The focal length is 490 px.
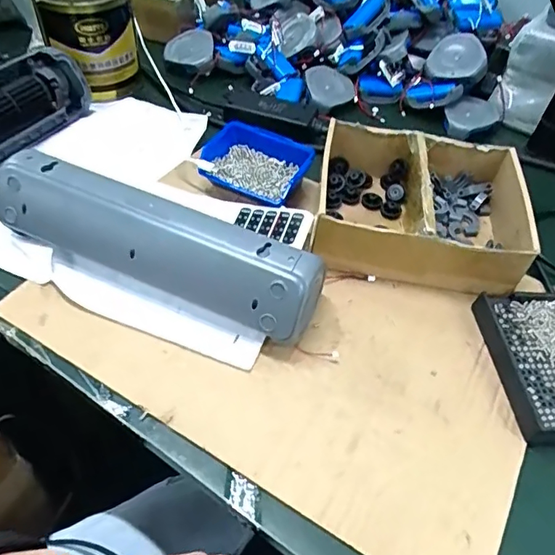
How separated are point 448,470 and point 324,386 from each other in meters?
0.111

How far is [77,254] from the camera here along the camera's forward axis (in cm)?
44.0

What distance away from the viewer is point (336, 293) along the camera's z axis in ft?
1.531

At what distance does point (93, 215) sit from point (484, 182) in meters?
0.418

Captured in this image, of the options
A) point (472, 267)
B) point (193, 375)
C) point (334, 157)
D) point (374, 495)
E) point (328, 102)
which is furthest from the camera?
point (328, 102)

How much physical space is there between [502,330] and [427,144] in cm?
21.9

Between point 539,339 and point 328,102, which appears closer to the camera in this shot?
point 539,339

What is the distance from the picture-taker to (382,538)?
0.333m

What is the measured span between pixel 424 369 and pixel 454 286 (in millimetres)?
98

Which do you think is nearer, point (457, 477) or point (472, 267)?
point (457, 477)

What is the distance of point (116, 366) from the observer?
1.318 feet

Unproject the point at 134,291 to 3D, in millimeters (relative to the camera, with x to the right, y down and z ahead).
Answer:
(-129, 13, 443)

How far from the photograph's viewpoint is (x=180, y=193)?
53.7 cm

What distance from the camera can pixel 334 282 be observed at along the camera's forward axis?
47.5 cm

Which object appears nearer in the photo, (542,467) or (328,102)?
(542,467)

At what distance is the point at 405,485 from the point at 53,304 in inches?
12.80

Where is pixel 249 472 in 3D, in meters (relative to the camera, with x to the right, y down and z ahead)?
(-0.020, 0.141, 0.353)

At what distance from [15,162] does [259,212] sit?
0.745 feet

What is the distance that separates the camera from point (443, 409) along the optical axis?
1.321 feet

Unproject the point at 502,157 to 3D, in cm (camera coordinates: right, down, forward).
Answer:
(24.9, -13.2, 53.9)

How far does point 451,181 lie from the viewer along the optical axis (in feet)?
1.799

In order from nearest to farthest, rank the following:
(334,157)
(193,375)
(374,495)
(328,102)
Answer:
(374,495)
(193,375)
(334,157)
(328,102)

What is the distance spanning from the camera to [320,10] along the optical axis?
0.717m
